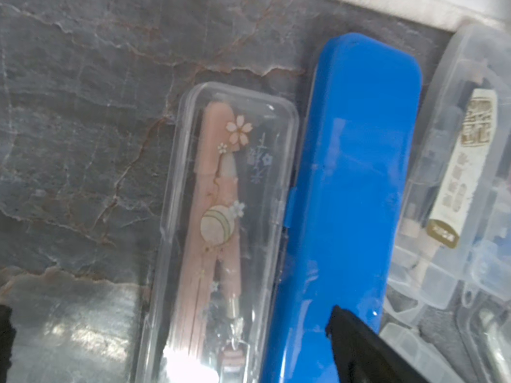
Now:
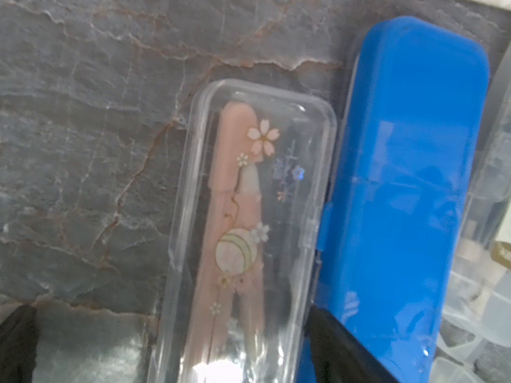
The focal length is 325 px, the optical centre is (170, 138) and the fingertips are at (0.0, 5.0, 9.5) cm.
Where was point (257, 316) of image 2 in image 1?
[235, 279]
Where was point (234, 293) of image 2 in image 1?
[216, 260]
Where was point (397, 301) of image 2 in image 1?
[350, 270]
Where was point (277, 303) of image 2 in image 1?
[251, 269]
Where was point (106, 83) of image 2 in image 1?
[107, 84]
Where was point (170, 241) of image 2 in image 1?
[161, 220]
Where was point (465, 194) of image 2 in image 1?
[405, 180]
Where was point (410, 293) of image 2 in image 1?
[361, 264]
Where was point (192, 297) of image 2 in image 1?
[181, 263]
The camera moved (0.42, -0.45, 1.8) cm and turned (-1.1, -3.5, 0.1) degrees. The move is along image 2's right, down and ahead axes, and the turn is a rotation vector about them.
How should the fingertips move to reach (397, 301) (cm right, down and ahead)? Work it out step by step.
Match in image 1: (350, 270)
Lens distortion: small
Without the rotation = (350, 270) rotated by (1.1, 3.5, -0.1) degrees = (376, 267)
Shift in y = 267 - 301 = -34 px
Pixels from centre = 267 - 138 = 129 px
Depth = (focal length * move down - pixels from centre * move ahead) / shift = (325 * (-0.45) - 129 * 1.8) / (-34) = (-146.25 - 232.2) / (-34) = -378.45 / (-34) = 11.1 cm
Right of the camera ~ 7.7 cm
Down from the camera ~ 5.2 cm
From the fingertips = (right, down, depth) - fingertips = (7.7, 5.2, 11.1) - (0.0, 5.0, 9.5) = (7.7, 0.2, 1.6) cm
If I closed now, would that point be between the fingertips? no
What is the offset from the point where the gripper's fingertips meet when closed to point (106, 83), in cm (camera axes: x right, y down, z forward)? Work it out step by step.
Match in image 1: (107, 84)
Lens distortion: small
Without the rotation = (107, 84) rotated by (1.1, 3.5, -0.1) degrees = (127, 78)
Shift in x = 127 - 106 = 21 px
Pixels from centre = 127 - 170 = -43 px
Depth = (focal length * move right - pixels from centre * move ahead) / shift = (325 * 0.42 - (-43) * 1.8) / 21 = (136.5 - (-77.4)) / 21 = 213.9 / 21 = 10.2 cm
Right of the camera = (x - centre x) * depth / focal length = (106 - 170) * 10.2 / 325 = -2.0 cm
Down from the camera = (y - centre y) * depth / focal length = (83 - 138) * 10.2 / 325 = -1.7 cm
From the fingertips = (right, down, depth) - fingertips = (-2.0, -1.7, 10.2) - (0.0, 5.0, 9.5) = (-2.0, -6.7, 0.7) cm
If I closed now, would that point be between the fingertips? no
